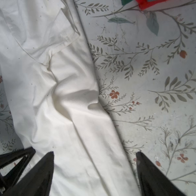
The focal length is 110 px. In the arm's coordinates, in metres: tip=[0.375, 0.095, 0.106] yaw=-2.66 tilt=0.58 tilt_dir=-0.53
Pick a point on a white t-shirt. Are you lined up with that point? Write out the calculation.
White t-shirt: pixel (63, 101)
Going straight down, the gripper lands at: (111, 129)
Error right in the picture ~ -0.086 m
Error up in the picture ~ 0.041 m
Picture right, in the arm's axes = (cos(yaw), sin(yaw)) = (cos(-2.66), sin(-2.66)) = (-0.886, -0.463)
Picture up, in the arm's axes = (-sin(yaw), cos(yaw)) = (0.463, -0.886)
Move = error right * picture right + error up * picture up = -0.086 * (-0.886, -0.463) + 0.041 * (0.463, -0.886) = (0.095, 0.003) m
New position = tip + move = (0.375, 0.095) + (0.095, 0.003) = (0.470, 0.098) m
Distance to move = sqrt(0.095**2 + 0.003**2) = 0.095 m
Lined up (within 0.02 m)? 0.095 >= 0.02, so no
